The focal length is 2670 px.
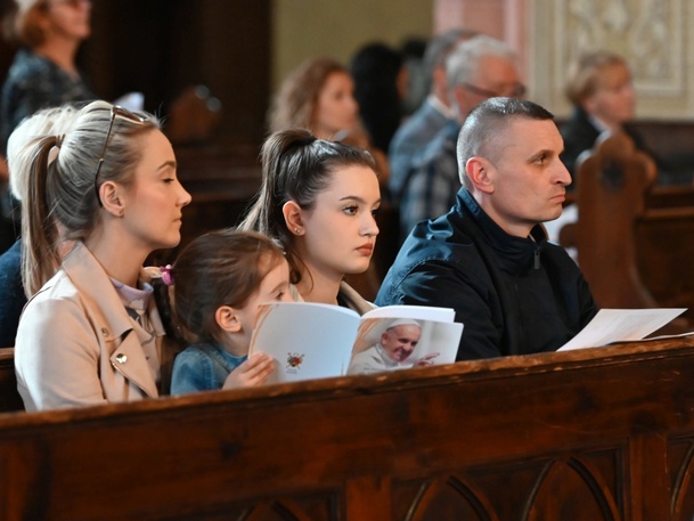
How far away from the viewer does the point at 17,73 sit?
10104mm

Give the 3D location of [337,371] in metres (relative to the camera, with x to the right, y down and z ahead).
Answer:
(-0.02, 0.21, 5.14)

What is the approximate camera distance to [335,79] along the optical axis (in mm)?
11245

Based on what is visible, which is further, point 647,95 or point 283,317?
point 647,95

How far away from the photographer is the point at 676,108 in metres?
19.1

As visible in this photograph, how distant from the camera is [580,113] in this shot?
13533mm

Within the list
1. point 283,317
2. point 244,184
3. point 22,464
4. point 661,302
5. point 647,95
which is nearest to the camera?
point 22,464

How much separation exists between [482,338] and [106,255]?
905 millimetres

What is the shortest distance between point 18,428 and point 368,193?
223 centimetres

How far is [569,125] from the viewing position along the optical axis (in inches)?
537

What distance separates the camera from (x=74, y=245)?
18.7ft

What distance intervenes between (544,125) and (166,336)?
4.15 feet

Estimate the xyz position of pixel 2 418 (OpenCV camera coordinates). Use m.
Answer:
(-0.52, 0.24, 4.07)

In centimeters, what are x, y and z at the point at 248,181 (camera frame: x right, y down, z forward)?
(-56, -45, 1538)

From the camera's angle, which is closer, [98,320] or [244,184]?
[98,320]

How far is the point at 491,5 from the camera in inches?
749

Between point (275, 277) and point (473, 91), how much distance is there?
521 centimetres

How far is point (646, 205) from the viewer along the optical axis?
35.0 feet

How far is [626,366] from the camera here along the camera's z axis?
5.23 metres

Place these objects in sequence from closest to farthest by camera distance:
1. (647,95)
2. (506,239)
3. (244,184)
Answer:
(506,239) < (244,184) < (647,95)

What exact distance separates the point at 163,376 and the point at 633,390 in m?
1.09

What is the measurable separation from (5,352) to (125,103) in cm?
338

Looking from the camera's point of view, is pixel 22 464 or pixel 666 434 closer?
pixel 22 464
